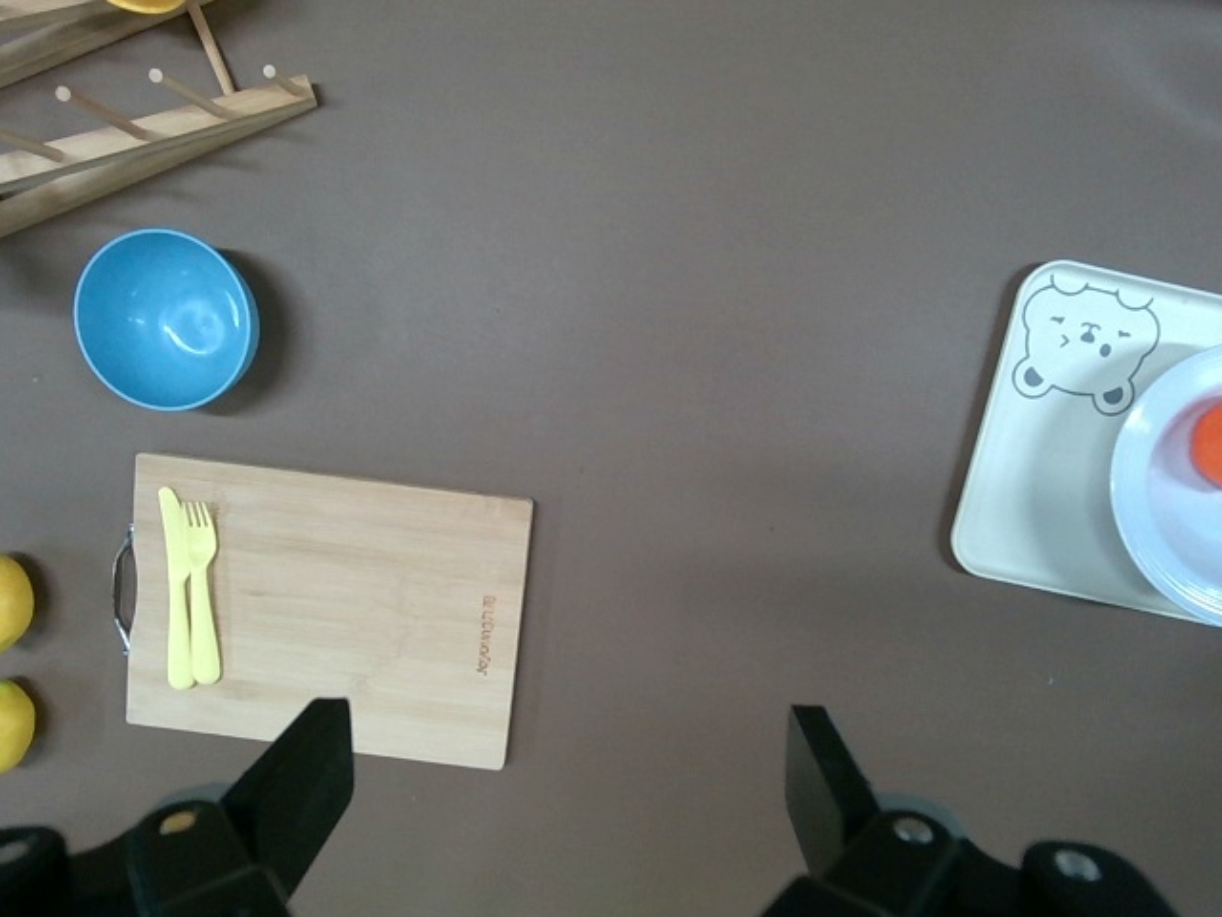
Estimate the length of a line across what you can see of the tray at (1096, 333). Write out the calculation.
Real size: about 26.6 cm
Opposite edges: (1072, 594), (1139, 278)
Apparent size = sqrt((1139 - 1072)^2 + (594 - 278)^2) = 323 px
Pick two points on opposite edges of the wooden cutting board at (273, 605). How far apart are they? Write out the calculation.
Real size: about 32.5 cm
Opposite edges: (138, 589), (519, 635)
Apparent size = sqrt((519 - 138)^2 + (635 - 589)^2) = 384 px
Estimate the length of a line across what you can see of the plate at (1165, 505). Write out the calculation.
Real size: about 18.6 cm
Opposite edges: (1165, 373), (1165, 595)
Apparent size = 595 - 373 = 222 px
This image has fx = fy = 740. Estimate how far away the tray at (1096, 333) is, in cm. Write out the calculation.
Distance = focal length * real size / apparent size = 740 * 26.6 / 323 = 60.9 cm
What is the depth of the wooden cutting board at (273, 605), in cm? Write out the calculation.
Distance = focal length * real size / apparent size = 740 * 32.5 / 384 = 62.6 cm
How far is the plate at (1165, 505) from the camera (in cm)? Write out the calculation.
Distance = focal length * real size / apparent size = 740 * 18.6 / 222 = 62.0 cm
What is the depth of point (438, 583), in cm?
61.9
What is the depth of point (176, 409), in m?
0.56
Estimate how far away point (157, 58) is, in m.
0.58
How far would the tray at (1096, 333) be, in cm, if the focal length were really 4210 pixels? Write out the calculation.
Distance = focal length * real size / apparent size = 4210 * 26.6 / 323 = 346.7 cm
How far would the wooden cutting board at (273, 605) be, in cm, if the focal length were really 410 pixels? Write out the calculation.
Distance = focal length * real size / apparent size = 410 * 32.5 / 384 = 34.7 cm
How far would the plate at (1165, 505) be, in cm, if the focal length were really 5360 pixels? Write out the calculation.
Distance = focal length * real size / apparent size = 5360 * 18.6 / 222 = 449.1 cm
